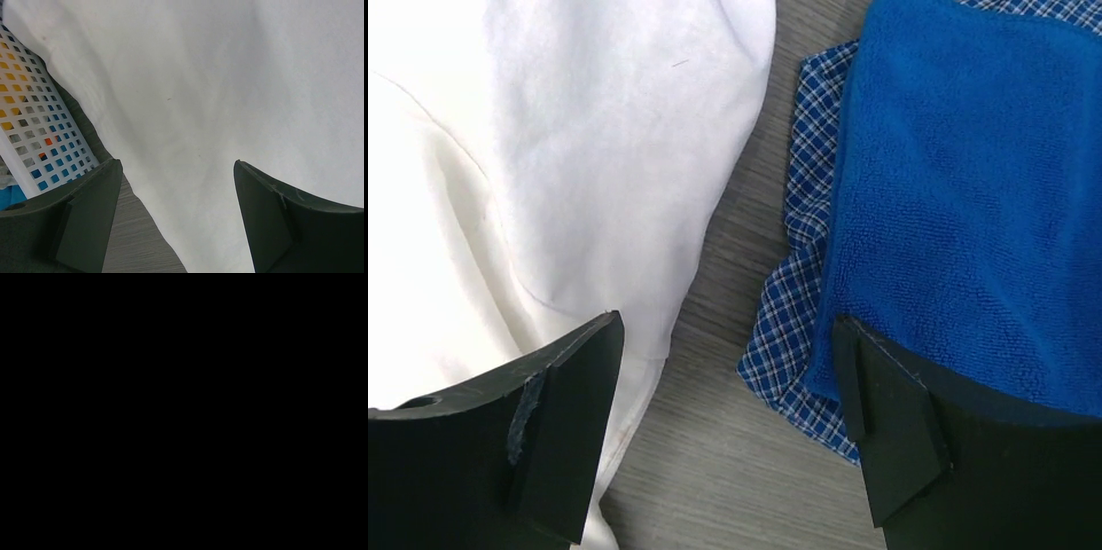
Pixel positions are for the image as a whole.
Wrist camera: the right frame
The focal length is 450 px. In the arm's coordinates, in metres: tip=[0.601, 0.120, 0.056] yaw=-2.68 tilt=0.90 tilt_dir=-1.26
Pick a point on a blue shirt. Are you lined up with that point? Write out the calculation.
Blue shirt: pixel (976, 196)
Spot straight below the gripper: (715, 320)
Error right in the picture ≈ 0.079 m
Error up in the picture ≈ 0.044 m
Picture right, in the arm's axes = (cos(yaw), sin(yaw)) = (cos(-2.68), sin(-2.68)) = (-0.895, -0.445)
Picture up, in the arm's axes = (-sin(yaw), cos(yaw)) = (0.445, -0.895)
Move = error right × picture right + error up × picture up = 0.079 × (-0.895, -0.445) + 0.044 × (0.445, -0.895) = (-0.051, -0.075) m
Target = tip + move = (0.601, 0.120) + (-0.051, -0.075) = (0.550, 0.045) m
Distance to move = √((-0.051)² + (-0.075)²) = 0.091 m
Lined up (within 0.02 m)? 0.091 ≥ 0.02, so no
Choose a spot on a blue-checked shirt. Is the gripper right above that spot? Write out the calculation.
Blue-checked shirt: pixel (798, 321)
Spot straight below the gripper: (715, 320)
Error right in the picture ≈ 0.026 m
Error up in the picture ≈ 0.003 m
Picture right, in the arm's axes = (cos(yaw), sin(yaw)) = (cos(-2.68), sin(-2.68)) = (-0.895, -0.445)
Picture up, in the arm's axes = (-sin(yaw), cos(yaw)) = (0.445, -0.895)
Move = error right × picture right + error up × picture up = 0.026 × (-0.895, -0.445) + 0.003 × (0.445, -0.895) = (-0.022, -0.014) m
Target = tip + move = (0.601, 0.120) + (-0.022, -0.014) = (0.579, 0.106) m
Distance to move = √((-0.022)² + (-0.014)²) = 0.026 m
Lined up (within 0.02 m)? 0.026 ≥ 0.02, so no
